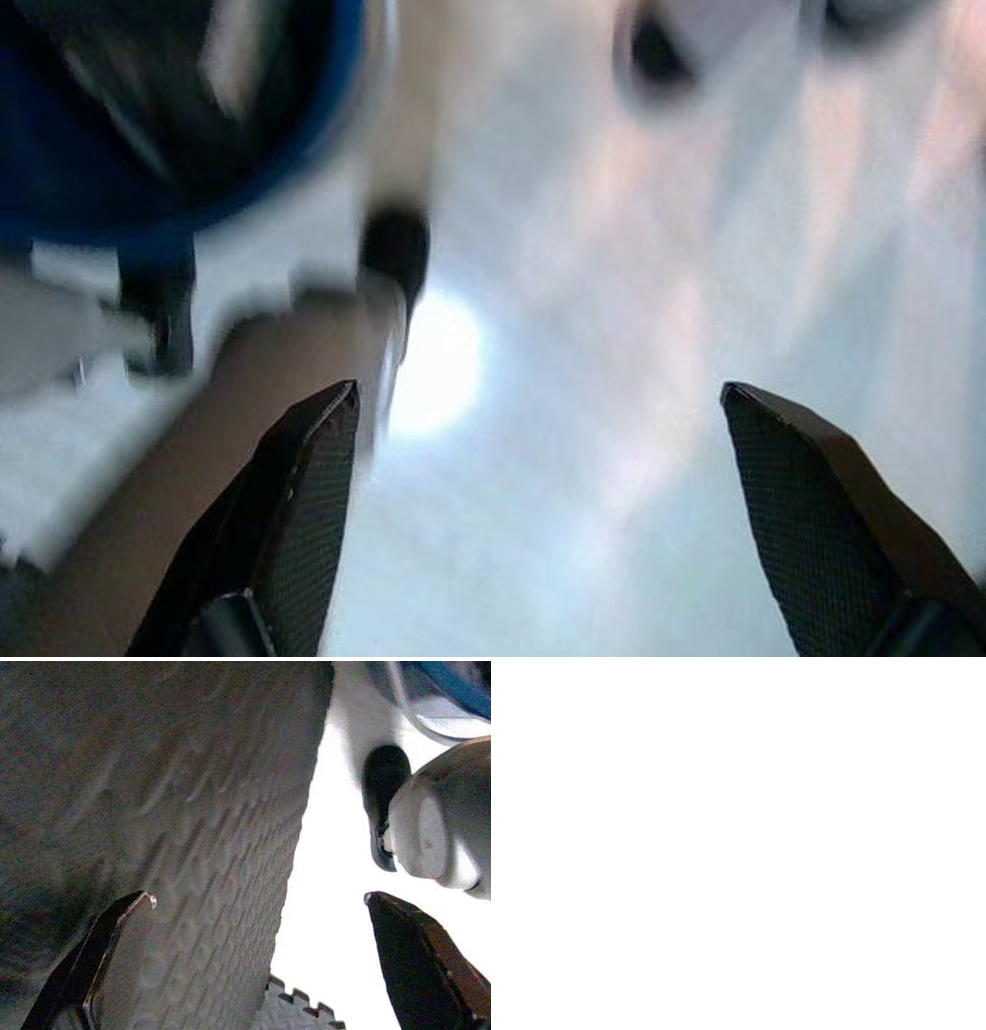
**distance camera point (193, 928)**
0.182 m

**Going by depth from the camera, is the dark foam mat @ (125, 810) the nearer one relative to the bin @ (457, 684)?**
yep

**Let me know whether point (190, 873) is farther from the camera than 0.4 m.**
nope

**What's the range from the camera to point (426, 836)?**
0.264 m

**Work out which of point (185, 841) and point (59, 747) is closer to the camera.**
point (59, 747)

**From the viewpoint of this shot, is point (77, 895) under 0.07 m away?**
nope

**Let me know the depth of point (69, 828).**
0.095 m

